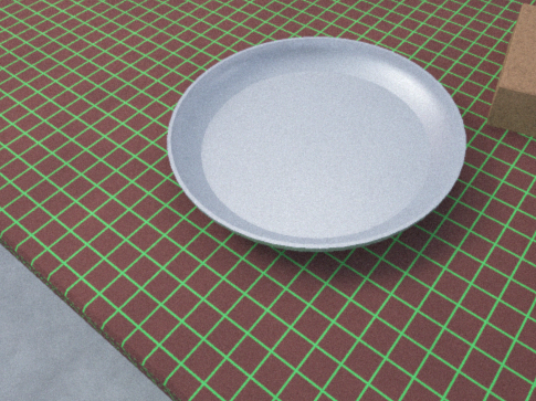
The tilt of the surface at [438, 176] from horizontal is 36 degrees.
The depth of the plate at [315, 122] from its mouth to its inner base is 15 mm.
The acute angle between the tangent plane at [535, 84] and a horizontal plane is 0 degrees.
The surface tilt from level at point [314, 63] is 34 degrees.
